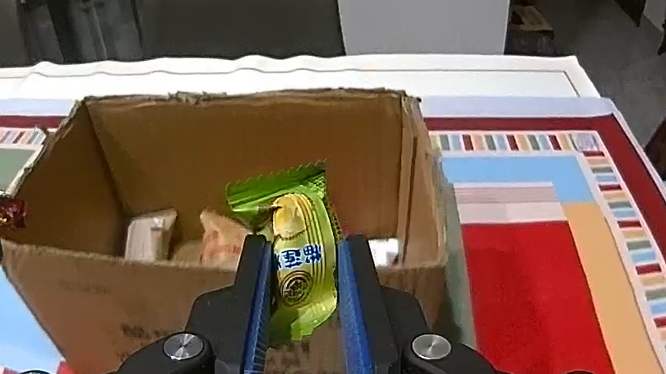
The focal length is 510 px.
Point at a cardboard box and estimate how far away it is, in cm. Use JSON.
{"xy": [121, 157], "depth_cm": 36.4}
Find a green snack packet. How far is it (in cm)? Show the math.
Location: (285, 205)
Edges: (272, 174), (314, 328)
Size in pixels = sqrt((314 - 272)**2 + (328 - 174)**2) = 160 px
True size ~ 3.9 cm
Distance = focal length * true size / size in pixels = 510 * 3.9 / 160 = 12.4 cm
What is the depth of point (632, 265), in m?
0.34
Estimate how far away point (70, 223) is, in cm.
31.1
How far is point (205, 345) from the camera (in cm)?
7.3
